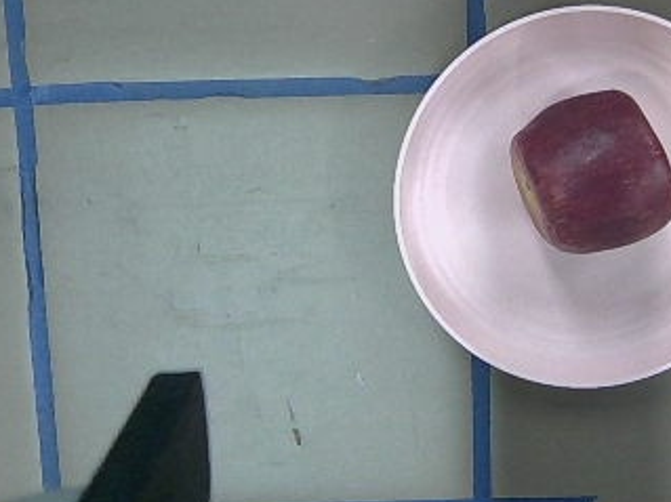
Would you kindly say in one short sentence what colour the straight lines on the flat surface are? The lines on the surface are blue.
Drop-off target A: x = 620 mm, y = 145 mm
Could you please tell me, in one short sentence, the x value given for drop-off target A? The x value for drop-off target A is 620 mm.
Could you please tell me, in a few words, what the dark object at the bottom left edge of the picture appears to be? A black gripper finger
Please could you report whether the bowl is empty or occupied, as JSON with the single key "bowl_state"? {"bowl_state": "occupied"}
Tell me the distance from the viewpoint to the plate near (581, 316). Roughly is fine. Around 52 centimetres.
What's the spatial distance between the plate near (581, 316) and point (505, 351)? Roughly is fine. Around 5 centimetres.
